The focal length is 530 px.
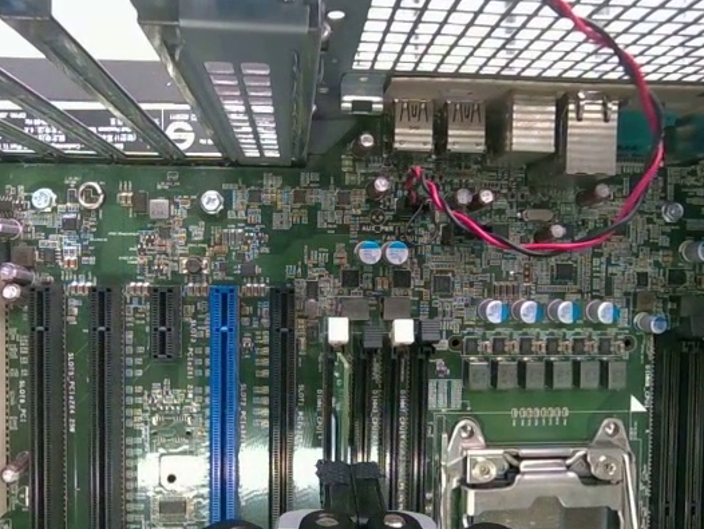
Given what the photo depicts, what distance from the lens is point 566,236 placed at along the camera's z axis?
0.656 ft

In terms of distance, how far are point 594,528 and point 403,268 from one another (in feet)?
0.397

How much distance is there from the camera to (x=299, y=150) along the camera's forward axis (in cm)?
17.0

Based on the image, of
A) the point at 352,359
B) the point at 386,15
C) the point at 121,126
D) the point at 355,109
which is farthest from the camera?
the point at 352,359

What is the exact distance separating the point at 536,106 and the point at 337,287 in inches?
3.46

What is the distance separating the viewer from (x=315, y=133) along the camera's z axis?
18.5 centimetres

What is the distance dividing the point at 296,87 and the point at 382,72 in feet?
0.179

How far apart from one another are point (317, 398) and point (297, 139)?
0.301 feet

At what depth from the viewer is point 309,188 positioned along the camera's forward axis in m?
0.190

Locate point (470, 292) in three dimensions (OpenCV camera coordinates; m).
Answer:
(0.043, 0.010, 0.196)

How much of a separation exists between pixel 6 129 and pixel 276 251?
0.090 metres

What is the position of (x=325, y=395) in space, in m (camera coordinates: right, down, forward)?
(-0.010, 0.048, 0.189)

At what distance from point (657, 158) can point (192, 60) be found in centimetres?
8.3

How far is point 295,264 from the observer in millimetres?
189

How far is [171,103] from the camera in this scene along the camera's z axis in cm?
12.2

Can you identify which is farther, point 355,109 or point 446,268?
point 446,268

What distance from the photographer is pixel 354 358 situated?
188 millimetres

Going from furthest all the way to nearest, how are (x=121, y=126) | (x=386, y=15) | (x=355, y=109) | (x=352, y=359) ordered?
(x=352, y=359) → (x=355, y=109) → (x=121, y=126) → (x=386, y=15)

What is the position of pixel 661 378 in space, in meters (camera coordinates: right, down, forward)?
(0.117, 0.043, 0.202)

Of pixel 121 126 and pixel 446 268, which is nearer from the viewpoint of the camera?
pixel 121 126

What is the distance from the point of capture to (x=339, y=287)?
0.626 ft

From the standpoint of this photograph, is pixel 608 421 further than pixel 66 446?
Yes

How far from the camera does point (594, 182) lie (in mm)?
191
